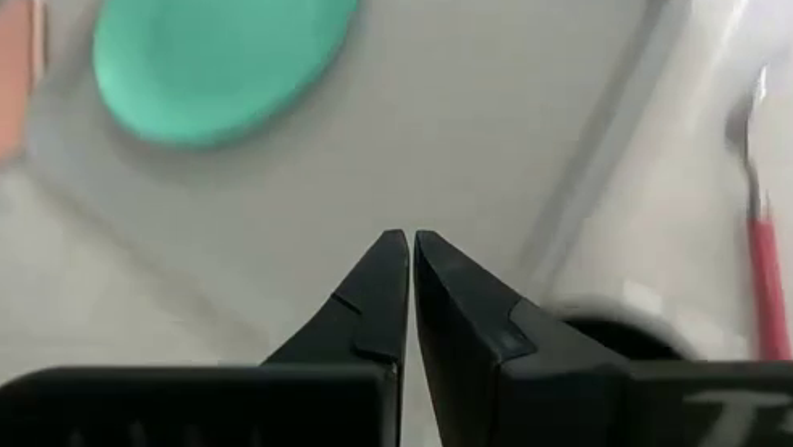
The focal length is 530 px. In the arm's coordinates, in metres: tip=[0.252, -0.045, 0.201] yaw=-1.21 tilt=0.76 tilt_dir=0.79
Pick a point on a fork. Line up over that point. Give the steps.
Fork: at (763, 231)
Spot straight below the gripper: (524, 309)
Offset right in the image: about 0.115 m
Offset up in the image: about 0.033 m
Image right, in the arm's axes = (cos(yaw), sin(yaw)) = (cos(-1.21), sin(-1.21)) = (0.353, -0.936)
Image up, in the arm's axes = (-sin(yaw), cos(yaw)) = (0.936, 0.353)
Move = offset right * image right + offset up * image up = 0.115 * (0.353, -0.936) + 0.033 * (0.936, 0.353) = (0.071, -0.096) m
Goal = tip + move = (0.252, -0.045) + (0.071, -0.096) = (0.323, -0.141) m
Distance to move = sqrt(0.071^2 + (-0.096)^2) = 0.119 m
Already lined up (within 0.02 m)? 0.119 >= 0.02, so no
